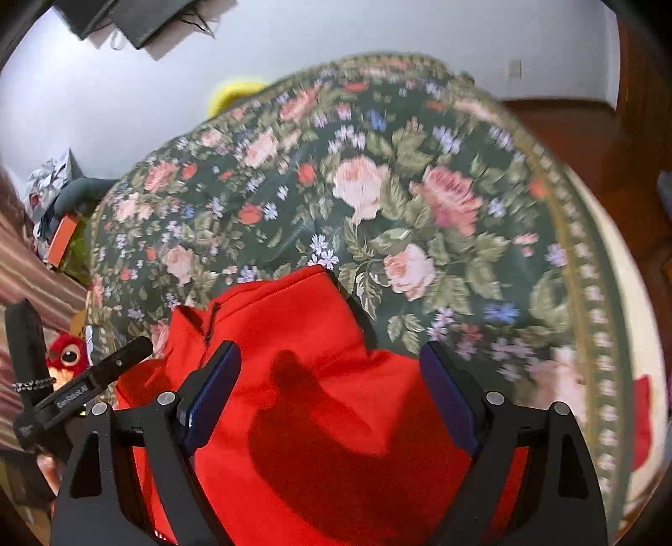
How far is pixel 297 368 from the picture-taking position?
0.153 meters

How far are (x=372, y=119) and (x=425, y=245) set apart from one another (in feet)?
0.396

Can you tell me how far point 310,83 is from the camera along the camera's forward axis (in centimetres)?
26.6

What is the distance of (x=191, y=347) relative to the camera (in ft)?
0.659

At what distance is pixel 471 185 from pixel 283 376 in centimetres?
19.4

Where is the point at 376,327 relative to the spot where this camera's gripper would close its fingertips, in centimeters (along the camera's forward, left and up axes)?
(3.9, -3.1, 0.3)

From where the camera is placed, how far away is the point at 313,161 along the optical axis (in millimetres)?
191

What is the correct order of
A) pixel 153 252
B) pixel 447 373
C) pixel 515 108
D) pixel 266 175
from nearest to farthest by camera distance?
1. pixel 447 373
2. pixel 266 175
3. pixel 153 252
4. pixel 515 108

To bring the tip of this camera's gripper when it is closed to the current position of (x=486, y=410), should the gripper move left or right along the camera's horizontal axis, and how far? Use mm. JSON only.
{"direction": "right", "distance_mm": 49}

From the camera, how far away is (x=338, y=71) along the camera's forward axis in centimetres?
25.9

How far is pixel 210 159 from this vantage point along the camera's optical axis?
31.4cm

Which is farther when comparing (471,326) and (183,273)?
(183,273)

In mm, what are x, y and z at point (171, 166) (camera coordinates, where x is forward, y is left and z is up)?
(329, 251, 176)

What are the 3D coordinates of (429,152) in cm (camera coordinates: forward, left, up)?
(18.0, -8.2, 10.1)

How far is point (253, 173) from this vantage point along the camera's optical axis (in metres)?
0.252

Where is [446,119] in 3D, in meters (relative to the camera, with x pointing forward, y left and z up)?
(0.189, -0.109, 0.146)

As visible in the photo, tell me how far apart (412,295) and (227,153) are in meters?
0.298

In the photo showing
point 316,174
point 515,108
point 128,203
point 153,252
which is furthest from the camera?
point 515,108

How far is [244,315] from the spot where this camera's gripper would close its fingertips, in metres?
0.065

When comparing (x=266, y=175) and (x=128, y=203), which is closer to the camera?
(x=266, y=175)

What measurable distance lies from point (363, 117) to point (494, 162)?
120mm

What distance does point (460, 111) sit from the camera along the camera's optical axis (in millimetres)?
194

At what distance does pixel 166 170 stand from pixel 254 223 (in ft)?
0.842

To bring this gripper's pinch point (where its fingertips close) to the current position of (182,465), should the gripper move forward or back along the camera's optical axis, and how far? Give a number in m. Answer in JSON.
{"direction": "back", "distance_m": 0.086}

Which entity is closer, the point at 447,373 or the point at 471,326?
the point at 447,373

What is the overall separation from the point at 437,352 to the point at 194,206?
31.8 cm

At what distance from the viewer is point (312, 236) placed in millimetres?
181
